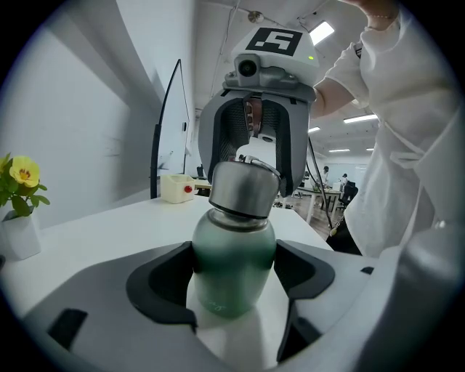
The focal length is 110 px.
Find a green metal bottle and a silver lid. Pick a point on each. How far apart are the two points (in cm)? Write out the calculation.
Green metal bottle: at (232, 268), depth ~ 7.1 cm
Silver lid: at (243, 189), depth ~ 7.0 cm
Difference across the image ~ 6.0 cm
Depth difference = 7.1 - 7.0 = 0.1 cm
Straight-line distance = sqrt(difference across the image**2 + depth difference**2) = sqrt(6.0**2 + 0.1**2) = 6.0 cm
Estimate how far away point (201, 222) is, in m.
0.091
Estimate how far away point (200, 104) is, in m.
3.297
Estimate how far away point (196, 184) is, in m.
1.320
